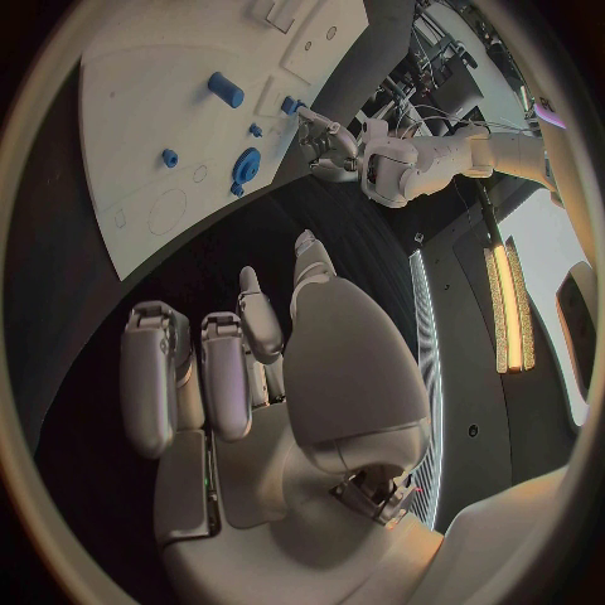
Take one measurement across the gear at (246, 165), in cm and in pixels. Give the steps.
True span ≈ 7.7 cm
Opposite edges: (231, 190), (257, 150)
Span in pixels = √((257 − 231)² + (190 − 150)²) = 48 px
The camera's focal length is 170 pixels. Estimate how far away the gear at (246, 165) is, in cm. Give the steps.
Depth = focal length × true span / span in pixels = 170 × 7.7 / 48 = 27.3 cm
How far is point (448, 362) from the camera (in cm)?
105.7
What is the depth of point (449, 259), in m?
1.59
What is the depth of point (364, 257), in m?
1.29
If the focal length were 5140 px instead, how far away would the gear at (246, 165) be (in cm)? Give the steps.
Depth = focal length × true span / span in pixels = 5140 × 7.7 / 48 = 824.5 cm
